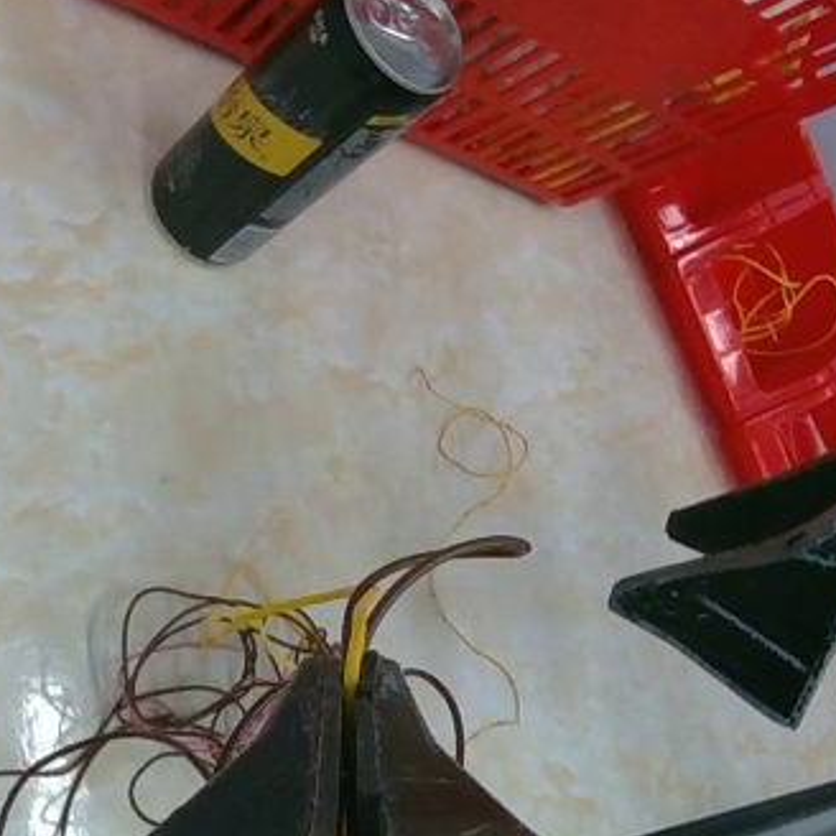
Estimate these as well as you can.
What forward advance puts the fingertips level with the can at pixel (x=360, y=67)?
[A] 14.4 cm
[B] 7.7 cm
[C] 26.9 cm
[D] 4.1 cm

[C] 26.9 cm

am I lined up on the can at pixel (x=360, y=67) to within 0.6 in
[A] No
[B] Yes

[A] No

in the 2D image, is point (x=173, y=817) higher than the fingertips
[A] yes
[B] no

[B] no

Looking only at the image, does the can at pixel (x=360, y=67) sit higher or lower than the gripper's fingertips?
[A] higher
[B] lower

[A] higher

